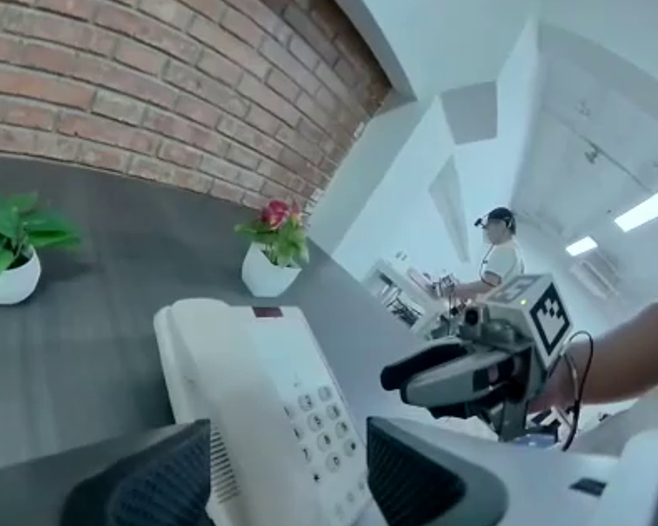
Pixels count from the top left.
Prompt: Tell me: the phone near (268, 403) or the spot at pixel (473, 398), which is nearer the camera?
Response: phone near (268, 403)

